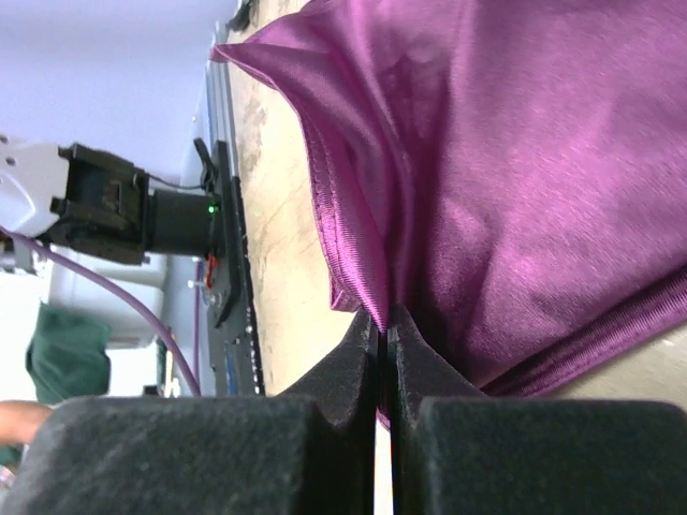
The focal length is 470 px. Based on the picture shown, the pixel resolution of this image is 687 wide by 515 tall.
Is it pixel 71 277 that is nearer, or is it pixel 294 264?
pixel 294 264

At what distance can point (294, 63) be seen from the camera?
7.87 inches

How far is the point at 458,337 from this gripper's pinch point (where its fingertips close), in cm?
2.7

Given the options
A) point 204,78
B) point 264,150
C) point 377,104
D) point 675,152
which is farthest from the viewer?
point 204,78

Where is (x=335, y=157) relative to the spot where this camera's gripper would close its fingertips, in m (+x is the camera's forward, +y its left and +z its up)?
(0.016, 0.016, 0.053)

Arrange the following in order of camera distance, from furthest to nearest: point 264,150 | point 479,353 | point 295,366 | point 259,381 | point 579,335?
point 264,150 → point 259,381 → point 295,366 → point 479,353 → point 579,335

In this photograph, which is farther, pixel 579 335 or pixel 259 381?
pixel 259 381

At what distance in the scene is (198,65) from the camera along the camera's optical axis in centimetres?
66.0

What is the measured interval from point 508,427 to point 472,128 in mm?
143

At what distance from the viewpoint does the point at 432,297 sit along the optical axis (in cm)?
16.1

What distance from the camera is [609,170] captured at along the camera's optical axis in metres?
0.115

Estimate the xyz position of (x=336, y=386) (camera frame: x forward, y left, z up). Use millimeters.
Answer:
(82, 1, -23)

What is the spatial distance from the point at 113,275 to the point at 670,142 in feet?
2.589

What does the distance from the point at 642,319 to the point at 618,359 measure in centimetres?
1.2

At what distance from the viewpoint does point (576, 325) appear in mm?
120

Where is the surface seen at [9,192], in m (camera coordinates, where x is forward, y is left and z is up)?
(0.361, 0.241, 0.047)

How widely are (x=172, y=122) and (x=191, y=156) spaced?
5.4cm

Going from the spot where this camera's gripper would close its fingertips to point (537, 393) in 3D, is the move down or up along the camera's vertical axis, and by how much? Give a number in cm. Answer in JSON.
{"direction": "down", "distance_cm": 2.2}

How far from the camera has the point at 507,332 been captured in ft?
0.450

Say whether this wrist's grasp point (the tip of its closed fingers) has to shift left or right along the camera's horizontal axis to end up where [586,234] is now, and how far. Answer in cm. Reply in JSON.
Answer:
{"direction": "right", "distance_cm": 5.2}

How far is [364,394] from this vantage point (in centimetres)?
7.8

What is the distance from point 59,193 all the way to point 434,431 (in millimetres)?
423

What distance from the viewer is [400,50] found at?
19.9 centimetres

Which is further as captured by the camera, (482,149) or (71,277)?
(71,277)

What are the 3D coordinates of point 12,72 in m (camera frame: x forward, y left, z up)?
(0.623, 0.411, 0.231)

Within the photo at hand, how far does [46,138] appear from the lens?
70.8cm

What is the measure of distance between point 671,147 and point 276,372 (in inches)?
11.03
